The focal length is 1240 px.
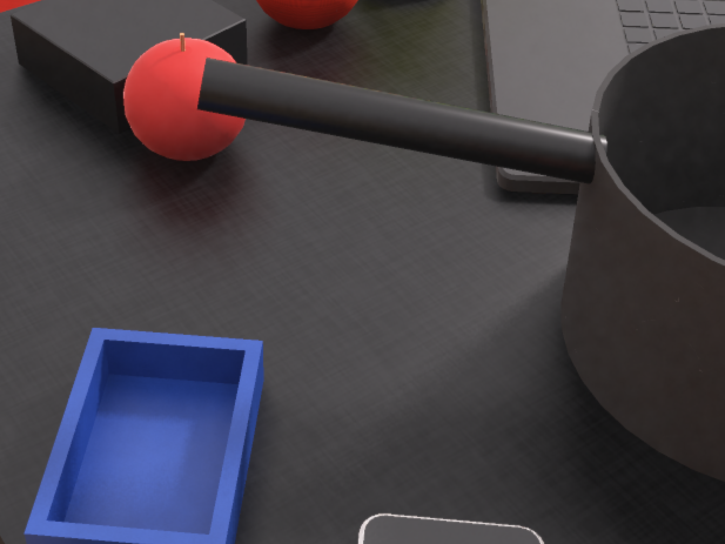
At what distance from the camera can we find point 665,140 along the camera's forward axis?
2.078 ft

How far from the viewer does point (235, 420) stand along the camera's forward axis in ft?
1.712

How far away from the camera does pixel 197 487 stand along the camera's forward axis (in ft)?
1.718

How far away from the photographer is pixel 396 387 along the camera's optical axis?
0.574 m

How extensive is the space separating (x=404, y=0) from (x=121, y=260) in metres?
0.307

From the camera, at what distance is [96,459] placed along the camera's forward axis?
532 millimetres

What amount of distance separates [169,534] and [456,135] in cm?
19.8

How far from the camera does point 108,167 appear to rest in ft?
2.254

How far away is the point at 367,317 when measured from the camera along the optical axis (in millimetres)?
607

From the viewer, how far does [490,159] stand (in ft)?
1.719

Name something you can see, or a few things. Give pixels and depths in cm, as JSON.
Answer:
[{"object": "box", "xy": [114, 34], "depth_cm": 72.2}, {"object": "tray", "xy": [149, 461], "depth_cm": 53.3}]

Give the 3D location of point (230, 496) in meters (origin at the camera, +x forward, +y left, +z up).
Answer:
(0.493, 0.052, -0.089)

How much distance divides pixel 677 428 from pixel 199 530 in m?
0.207

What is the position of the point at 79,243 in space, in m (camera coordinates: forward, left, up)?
(0.639, 0.146, 0.015)
